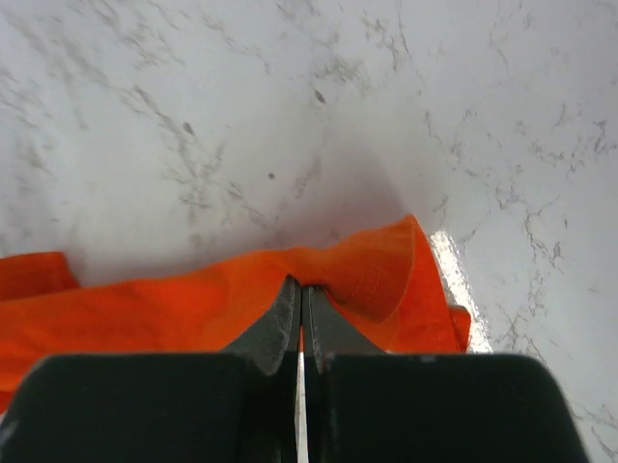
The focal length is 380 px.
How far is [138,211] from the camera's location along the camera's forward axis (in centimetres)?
37.6

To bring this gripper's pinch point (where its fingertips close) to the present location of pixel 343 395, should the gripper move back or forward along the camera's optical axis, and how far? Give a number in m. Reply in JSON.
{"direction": "back", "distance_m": 0.115}

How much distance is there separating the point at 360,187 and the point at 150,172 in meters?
0.207

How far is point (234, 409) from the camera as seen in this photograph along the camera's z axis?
0.033 m

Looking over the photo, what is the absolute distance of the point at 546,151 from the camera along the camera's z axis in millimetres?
287

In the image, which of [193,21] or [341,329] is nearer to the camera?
[341,329]

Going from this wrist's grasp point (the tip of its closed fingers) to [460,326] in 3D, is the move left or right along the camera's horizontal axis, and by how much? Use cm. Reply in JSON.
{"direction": "right", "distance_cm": 12.4}

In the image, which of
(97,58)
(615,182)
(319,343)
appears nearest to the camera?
(319,343)

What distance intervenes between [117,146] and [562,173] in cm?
39.9

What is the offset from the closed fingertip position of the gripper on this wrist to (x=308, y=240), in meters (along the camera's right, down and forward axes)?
(0.003, -0.013, 0.187)

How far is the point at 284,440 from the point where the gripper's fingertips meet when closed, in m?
0.084

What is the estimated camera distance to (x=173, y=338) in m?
0.322

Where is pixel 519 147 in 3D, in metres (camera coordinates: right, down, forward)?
(0.166, -0.067, 0.292)

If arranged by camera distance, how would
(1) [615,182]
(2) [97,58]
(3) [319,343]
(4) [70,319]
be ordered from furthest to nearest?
(2) [97,58] → (4) [70,319] → (1) [615,182] → (3) [319,343]

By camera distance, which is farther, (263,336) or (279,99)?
(279,99)

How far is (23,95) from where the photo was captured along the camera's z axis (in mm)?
401

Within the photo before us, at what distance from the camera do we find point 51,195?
0.400 metres

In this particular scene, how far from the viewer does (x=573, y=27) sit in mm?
279

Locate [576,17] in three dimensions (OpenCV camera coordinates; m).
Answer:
(0.200, -0.159, 0.278)

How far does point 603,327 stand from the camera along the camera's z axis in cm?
28.5

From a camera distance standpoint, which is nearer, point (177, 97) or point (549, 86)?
point (549, 86)

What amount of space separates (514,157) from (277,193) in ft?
0.642

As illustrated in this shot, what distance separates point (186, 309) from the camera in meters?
0.324

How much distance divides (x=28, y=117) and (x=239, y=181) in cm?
25.6

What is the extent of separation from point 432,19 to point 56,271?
1.421 ft

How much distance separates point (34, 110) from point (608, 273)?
1.827 feet

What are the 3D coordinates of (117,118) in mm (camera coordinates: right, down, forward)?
(-190, -115, 375)
